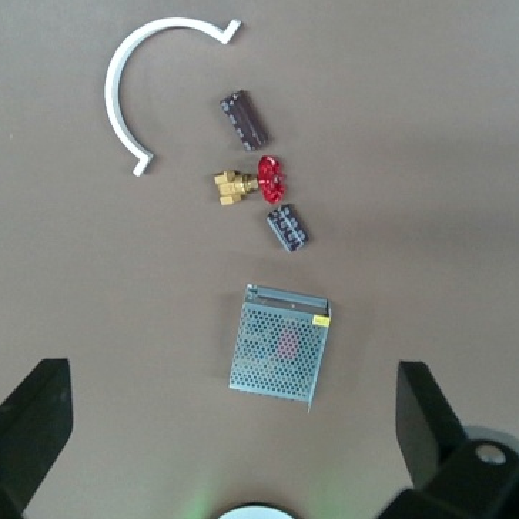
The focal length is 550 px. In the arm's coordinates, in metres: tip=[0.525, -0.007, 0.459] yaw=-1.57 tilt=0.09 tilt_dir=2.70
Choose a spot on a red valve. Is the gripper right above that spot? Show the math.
Red valve: pixel (271, 184)
Going straight down, the gripper lands at: (273, 174)
Offset right in the picture: about -0.002 m
Offset up in the picture: about -0.010 m
Picture right, in the arm's axes = (cos(yaw), sin(yaw)) = (cos(-1.57), sin(-1.57)) = (0.001, -1.000)
Picture up, in the arm's axes = (-sin(yaw), cos(yaw)) = (1.000, 0.001)
Move = offset right * picture right + offset up * picture up = -0.002 * (0.001, -1.000) + (-0.010) * (1.000, 0.001) = (-0.010, 0.002) m
Goal = tip + move = (0.525, -0.007) + (-0.010, 0.002) = (0.515, -0.005) m
Length of the move = sqrt((-0.010)^2 + 0.002^2) = 0.010 m
Lined up (within 0.02 m)? 0.010 < 0.02, so yes
